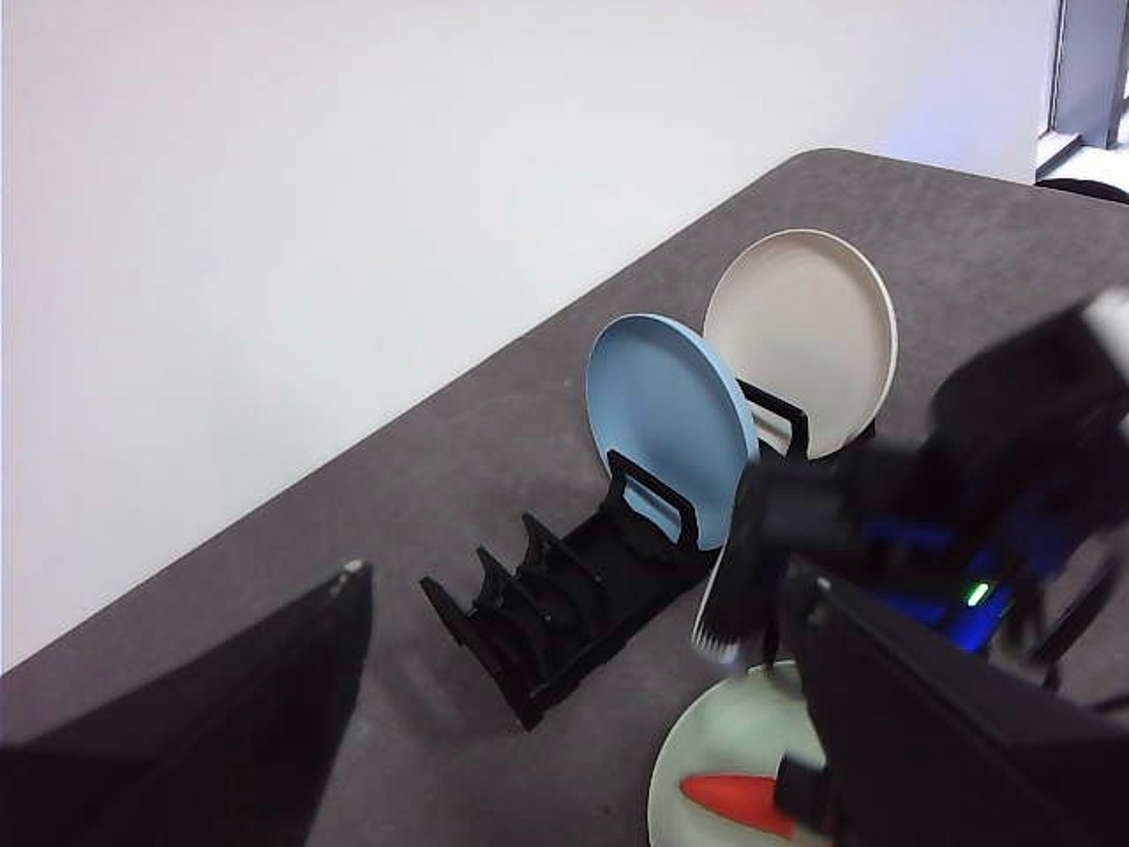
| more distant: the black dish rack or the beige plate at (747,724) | The black dish rack |
